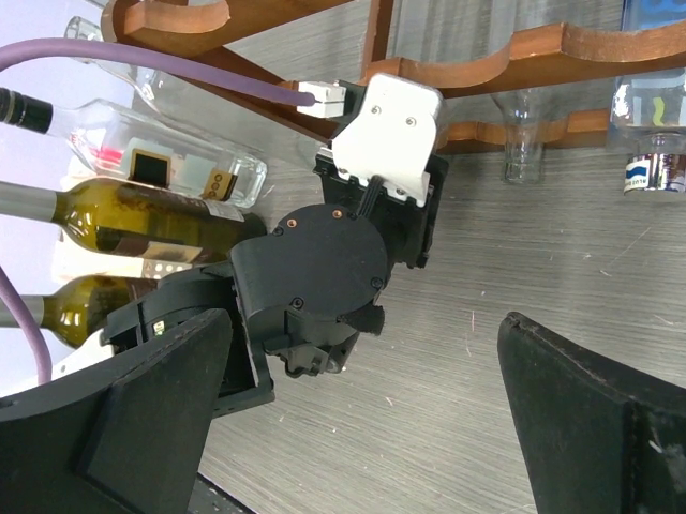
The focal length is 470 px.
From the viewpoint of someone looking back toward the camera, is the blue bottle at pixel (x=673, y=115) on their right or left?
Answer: left
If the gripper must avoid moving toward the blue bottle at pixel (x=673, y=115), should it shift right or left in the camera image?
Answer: left
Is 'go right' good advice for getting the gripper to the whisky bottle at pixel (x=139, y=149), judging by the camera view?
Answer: no
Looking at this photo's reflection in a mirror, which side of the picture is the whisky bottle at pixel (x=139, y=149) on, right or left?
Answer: right
